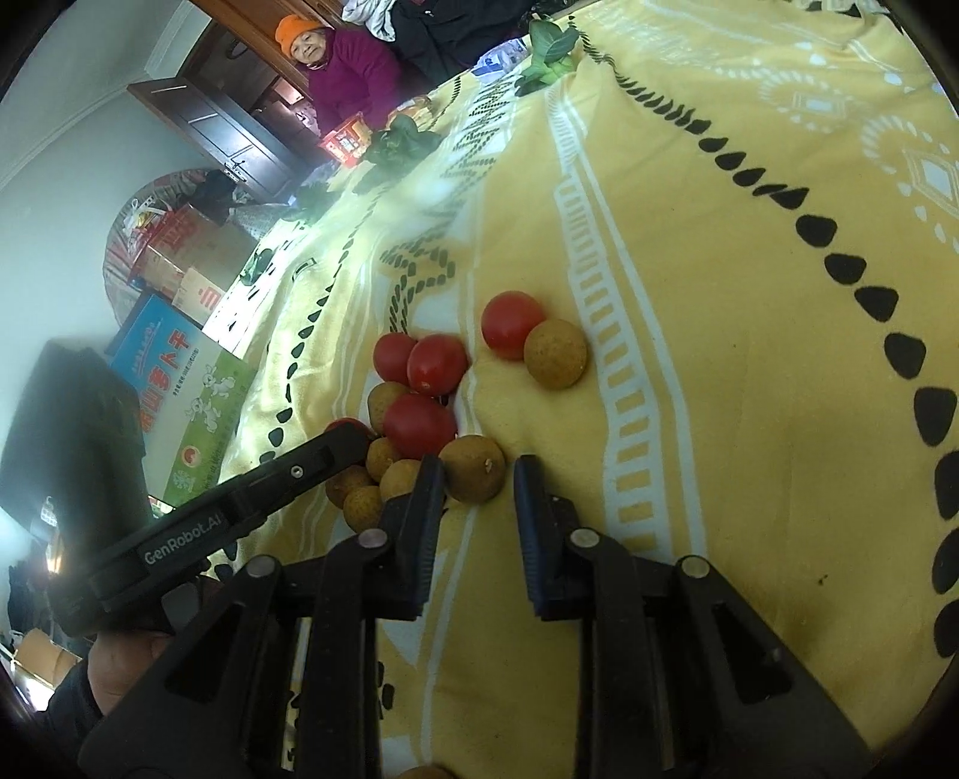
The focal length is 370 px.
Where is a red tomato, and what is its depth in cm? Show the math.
Pixel: (418, 425)
Endpoints: (397, 446), (439, 404)
Span in pixels = √((439 − 397)² + (446 − 404)²) = 59 px
True span ≈ 2.5 cm
Distance from the camera = focal length × true span ÷ span in pixels = 370 × 2.5 ÷ 59 = 15.7 cm
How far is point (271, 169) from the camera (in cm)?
192.7
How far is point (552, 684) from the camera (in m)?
0.071
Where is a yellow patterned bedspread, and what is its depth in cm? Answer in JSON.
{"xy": [734, 193], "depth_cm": 10.8}
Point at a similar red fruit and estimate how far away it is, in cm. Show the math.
Pixel: (510, 314)
Endpoints: (493, 351), (526, 293)
Span in pixels = √((526 − 493)² + (351 − 293)²) = 67 px
True span ≈ 2.6 cm
Distance from the camera = focal length × true span ÷ span in pixels = 370 × 2.6 ÷ 67 = 14.4 cm
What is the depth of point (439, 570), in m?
0.117
